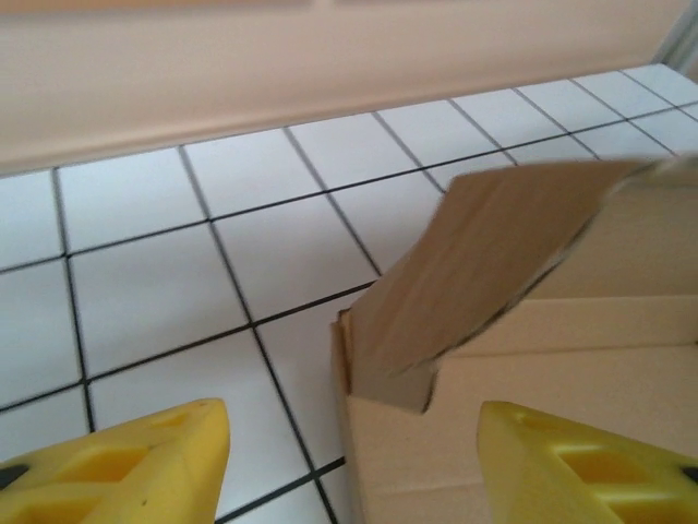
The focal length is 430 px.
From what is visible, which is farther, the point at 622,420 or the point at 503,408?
the point at 622,420

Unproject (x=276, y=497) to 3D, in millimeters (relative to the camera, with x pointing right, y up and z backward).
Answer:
(-36, -120, -221)

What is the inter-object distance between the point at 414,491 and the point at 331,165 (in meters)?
0.27

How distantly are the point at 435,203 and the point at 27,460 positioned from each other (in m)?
0.35

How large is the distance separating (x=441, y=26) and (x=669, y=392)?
0.40 metres

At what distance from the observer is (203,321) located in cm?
27.8

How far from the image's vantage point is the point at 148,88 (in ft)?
1.21

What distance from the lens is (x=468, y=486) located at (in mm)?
234

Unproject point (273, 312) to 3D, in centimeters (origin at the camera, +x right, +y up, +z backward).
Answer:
(-4.9, -3.2, -28.9)

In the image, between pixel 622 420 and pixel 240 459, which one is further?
pixel 622 420

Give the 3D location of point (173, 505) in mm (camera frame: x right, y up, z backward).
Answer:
(-27, -38, -67)

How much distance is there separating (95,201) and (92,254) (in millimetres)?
55

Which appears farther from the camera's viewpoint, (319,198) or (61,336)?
(319,198)

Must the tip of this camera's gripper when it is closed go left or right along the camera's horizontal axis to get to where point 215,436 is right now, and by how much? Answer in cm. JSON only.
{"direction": "left", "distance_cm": 2.8}

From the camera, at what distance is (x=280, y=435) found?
24.0 centimetres

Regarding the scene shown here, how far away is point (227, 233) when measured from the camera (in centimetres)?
32.7

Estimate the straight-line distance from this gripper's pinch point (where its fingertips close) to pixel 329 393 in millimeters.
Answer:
171

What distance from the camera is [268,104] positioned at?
16.85 inches

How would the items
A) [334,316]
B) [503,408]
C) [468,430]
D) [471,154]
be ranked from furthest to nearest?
[471,154] > [334,316] > [468,430] > [503,408]

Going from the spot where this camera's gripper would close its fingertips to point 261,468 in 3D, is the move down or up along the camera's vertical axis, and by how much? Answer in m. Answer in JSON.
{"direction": "down", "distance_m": 0.074}

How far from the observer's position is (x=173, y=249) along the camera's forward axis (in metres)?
0.31

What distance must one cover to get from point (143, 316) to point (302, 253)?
0.382 feet

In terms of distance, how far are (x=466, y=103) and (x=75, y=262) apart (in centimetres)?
41.9

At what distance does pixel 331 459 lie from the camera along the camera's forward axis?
0.773ft

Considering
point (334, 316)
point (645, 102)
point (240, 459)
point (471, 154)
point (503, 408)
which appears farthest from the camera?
point (645, 102)

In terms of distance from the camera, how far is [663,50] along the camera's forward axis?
25.89 inches

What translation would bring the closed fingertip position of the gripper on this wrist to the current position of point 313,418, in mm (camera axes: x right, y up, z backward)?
(-21, -55, -155)
